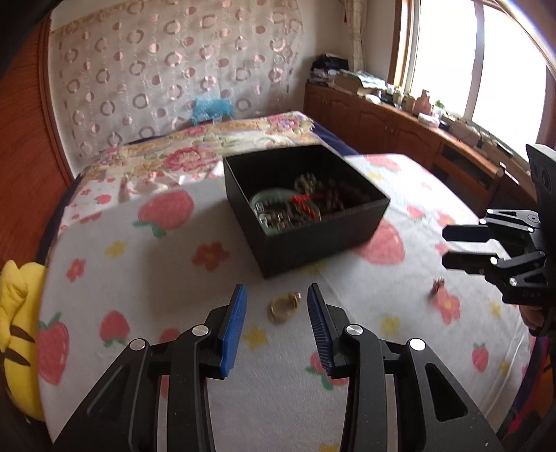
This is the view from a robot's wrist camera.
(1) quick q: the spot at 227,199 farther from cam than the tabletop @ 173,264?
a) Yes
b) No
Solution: a)
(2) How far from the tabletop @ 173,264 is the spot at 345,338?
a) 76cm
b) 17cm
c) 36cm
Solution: b)
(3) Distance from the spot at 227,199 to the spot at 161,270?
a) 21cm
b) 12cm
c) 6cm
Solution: b)
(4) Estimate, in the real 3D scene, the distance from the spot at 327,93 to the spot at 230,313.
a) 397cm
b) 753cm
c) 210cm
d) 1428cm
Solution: c)
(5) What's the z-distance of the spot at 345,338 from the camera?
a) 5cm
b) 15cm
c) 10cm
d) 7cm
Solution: d)
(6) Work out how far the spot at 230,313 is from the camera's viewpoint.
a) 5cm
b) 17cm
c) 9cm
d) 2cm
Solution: c)
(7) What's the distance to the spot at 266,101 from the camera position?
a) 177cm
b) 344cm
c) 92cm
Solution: a)
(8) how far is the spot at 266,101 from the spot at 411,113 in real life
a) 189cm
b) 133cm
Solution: b)
